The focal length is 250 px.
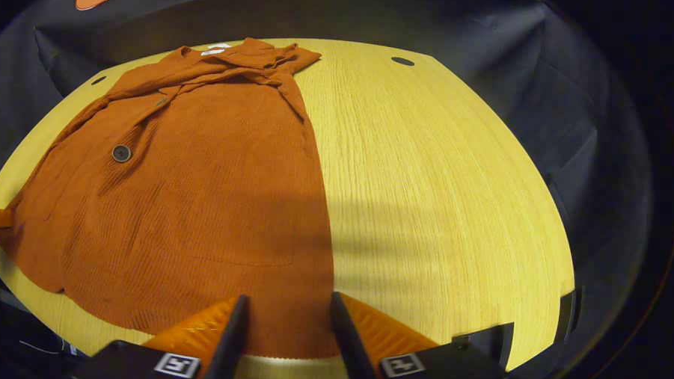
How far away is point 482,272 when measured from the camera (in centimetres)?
16.9

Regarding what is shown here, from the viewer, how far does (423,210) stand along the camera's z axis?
0.663ft

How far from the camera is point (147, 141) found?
0.20 metres

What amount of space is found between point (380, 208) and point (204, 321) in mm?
158

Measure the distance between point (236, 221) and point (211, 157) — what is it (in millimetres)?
86

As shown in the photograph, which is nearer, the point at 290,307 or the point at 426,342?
the point at 426,342

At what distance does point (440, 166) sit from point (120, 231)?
31.5 cm

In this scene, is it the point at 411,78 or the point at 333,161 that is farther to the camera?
the point at 411,78

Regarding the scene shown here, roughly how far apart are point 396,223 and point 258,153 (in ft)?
0.47

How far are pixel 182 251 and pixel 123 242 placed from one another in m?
0.06

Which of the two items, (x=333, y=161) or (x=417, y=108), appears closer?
(x=333, y=161)

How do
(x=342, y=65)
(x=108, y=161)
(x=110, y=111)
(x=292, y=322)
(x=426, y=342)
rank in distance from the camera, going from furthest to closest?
(x=342, y=65), (x=110, y=111), (x=108, y=161), (x=292, y=322), (x=426, y=342)

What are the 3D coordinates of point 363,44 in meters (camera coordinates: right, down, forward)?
(0.098, -0.453, 0.553)

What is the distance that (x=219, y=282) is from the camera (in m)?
0.13

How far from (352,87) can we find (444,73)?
0.32 metres

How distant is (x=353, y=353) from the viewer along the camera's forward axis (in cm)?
8.0

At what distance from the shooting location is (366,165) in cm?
22.9

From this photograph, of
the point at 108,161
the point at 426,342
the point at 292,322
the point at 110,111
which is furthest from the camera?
the point at 110,111

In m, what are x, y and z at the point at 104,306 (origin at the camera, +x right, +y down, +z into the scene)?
(-0.161, 0.096, 0.089)

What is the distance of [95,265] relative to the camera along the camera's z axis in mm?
104

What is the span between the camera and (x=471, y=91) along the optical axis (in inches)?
17.42

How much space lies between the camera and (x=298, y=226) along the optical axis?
0.567ft

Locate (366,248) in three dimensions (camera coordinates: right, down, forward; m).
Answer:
(0.022, 0.048, 0.171)
